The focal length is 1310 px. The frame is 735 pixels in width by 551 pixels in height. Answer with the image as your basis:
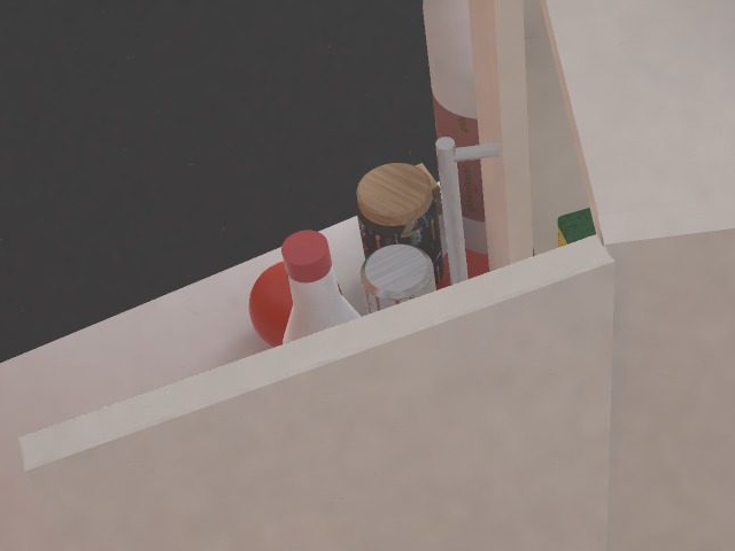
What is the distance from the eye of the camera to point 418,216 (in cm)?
102.6

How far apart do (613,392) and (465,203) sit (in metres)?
0.58

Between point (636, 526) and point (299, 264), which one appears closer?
point (636, 526)

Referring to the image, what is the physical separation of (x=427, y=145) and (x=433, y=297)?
171.6 cm

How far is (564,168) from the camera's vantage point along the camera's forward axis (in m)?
0.81

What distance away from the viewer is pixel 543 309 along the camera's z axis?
0.45 metres

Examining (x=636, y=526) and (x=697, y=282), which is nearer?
(x=697, y=282)

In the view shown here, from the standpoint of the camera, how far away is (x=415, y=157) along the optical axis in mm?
2125

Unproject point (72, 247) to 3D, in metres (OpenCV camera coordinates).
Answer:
(-0.466, -0.045, 2.084)

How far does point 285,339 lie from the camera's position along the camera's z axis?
2.922 ft

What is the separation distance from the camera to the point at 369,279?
36.78 inches

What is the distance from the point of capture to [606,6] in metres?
0.53

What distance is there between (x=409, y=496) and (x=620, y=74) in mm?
183

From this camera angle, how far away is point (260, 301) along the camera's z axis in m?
1.03

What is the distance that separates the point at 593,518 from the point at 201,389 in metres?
0.21

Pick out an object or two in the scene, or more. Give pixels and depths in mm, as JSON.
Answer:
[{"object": "jar", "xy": [400, 211], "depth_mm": 1016}]

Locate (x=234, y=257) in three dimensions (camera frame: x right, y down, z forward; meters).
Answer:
(-0.205, -0.027, 2.026)
